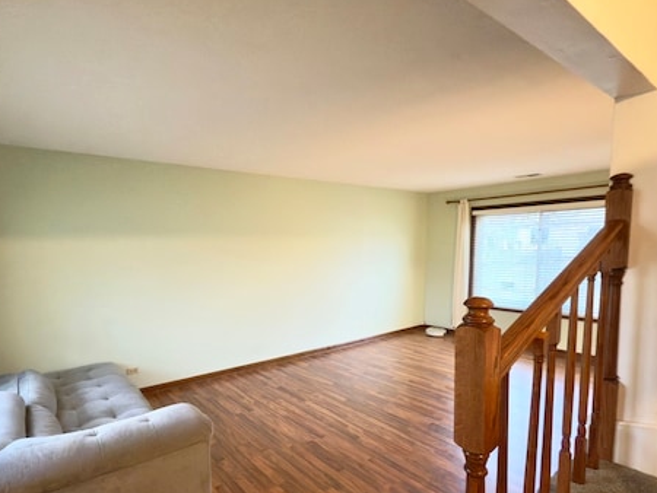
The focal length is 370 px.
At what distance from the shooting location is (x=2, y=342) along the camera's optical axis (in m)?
2.53

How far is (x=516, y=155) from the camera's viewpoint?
368 cm

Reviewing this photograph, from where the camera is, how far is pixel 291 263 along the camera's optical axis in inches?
176

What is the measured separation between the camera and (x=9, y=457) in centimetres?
112

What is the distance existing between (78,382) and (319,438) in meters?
1.89

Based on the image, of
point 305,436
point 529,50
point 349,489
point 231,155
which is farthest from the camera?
point 231,155

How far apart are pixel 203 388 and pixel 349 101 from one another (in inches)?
115

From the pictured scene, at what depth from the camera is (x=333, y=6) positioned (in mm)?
1326

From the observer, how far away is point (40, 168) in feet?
9.10

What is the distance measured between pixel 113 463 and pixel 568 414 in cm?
165

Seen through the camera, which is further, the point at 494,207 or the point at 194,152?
the point at 494,207

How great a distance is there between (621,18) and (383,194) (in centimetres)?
436

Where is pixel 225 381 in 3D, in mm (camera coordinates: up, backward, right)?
(-1450, -3670, -1117)

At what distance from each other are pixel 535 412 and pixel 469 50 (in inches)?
55.4

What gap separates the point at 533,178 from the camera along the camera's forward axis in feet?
16.7

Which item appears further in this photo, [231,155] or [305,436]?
[231,155]

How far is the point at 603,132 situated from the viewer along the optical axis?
3.01 metres

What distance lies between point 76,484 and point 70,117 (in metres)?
2.04

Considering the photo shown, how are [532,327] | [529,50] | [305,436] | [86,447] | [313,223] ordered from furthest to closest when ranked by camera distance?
[313,223] > [305,436] > [529,50] > [86,447] > [532,327]

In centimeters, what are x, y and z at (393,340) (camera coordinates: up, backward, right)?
(-144, -556, 92)

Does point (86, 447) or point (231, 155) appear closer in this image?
point (86, 447)

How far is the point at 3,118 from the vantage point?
2101 millimetres

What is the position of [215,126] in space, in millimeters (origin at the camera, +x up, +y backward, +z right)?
(780, -2433, -767)
